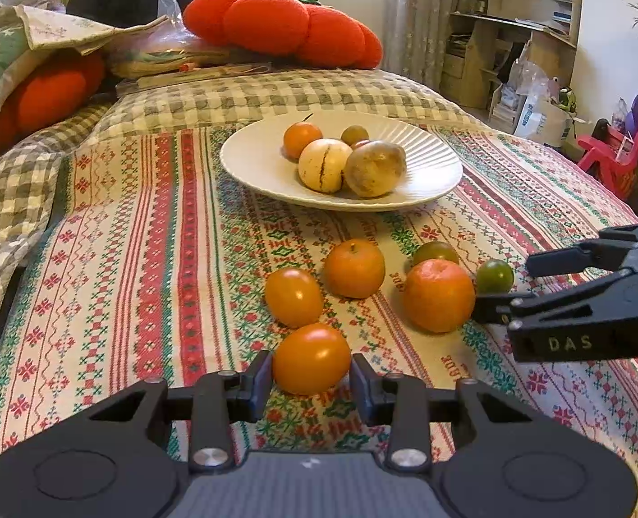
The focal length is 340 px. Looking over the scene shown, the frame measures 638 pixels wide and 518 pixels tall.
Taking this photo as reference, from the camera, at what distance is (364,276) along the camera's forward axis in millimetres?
197

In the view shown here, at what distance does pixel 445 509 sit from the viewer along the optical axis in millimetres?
42

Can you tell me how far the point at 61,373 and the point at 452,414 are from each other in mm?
213

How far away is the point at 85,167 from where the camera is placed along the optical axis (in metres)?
0.300

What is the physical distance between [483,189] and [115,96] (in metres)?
0.678

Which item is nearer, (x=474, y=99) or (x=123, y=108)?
(x=123, y=108)

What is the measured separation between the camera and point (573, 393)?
150mm

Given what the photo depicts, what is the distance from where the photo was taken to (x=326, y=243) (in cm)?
25.1

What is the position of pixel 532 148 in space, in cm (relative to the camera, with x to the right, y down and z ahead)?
(37.5, -20.1, 48.0)

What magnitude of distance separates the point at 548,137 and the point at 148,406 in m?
2.010

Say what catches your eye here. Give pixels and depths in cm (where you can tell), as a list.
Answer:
- stem (308, 117)
- bed (148, 252): 23.9 cm
- white ribbed plate (429, 171): 28.6 cm
- pale striped round fruit (324, 164): 27.0 cm

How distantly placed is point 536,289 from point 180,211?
1.006 feet

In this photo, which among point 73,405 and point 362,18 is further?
point 362,18

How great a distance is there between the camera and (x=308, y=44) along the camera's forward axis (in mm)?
445

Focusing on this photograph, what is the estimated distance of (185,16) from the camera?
1.382 feet

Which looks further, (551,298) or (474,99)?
(474,99)

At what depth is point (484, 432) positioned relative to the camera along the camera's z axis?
0.201ft

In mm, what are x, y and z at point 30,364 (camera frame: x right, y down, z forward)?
(-193, 67, 153)
